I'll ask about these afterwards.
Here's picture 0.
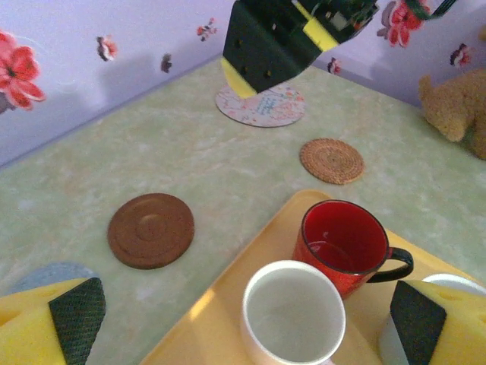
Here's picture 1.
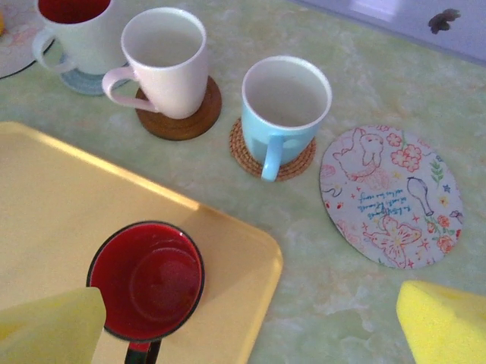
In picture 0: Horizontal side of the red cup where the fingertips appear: left
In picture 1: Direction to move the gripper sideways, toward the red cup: left.
